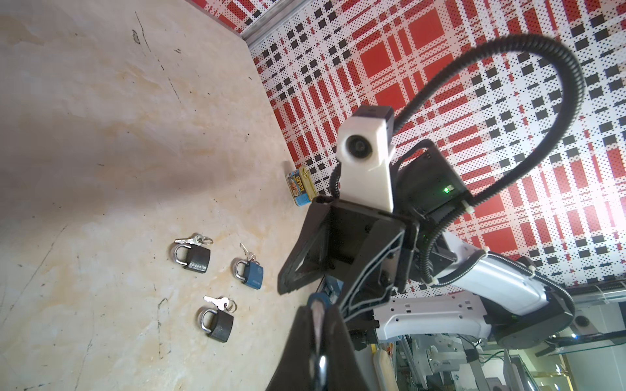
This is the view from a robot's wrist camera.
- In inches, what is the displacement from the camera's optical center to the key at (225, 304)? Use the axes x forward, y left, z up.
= [12.9, 5.4, -6.1]
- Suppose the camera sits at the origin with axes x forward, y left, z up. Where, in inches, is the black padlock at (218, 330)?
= [11.7, 5.3, -6.8]
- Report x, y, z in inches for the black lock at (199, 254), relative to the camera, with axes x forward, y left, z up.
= [12.1, 6.5, -3.1]
